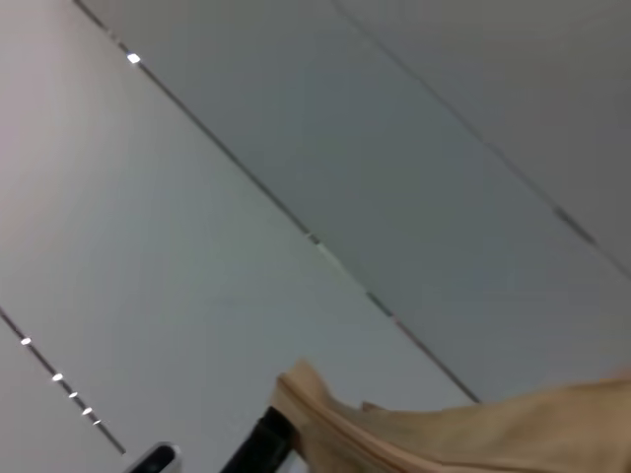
camera range to the spot at pixel [245, 403] = 33.7 in
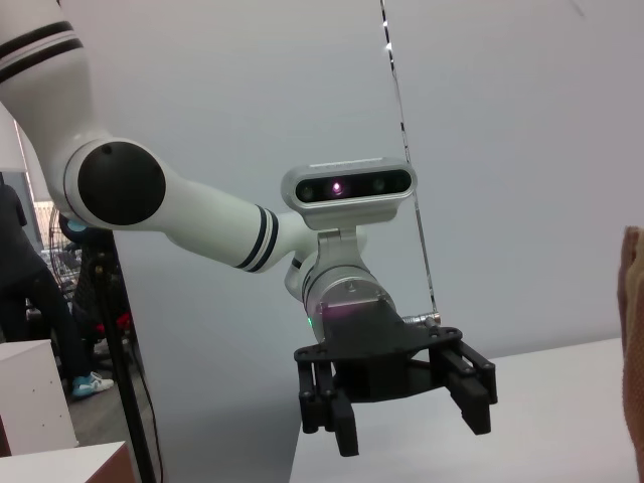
camera range to the spot at pixel [274, 45] = 31.5 in
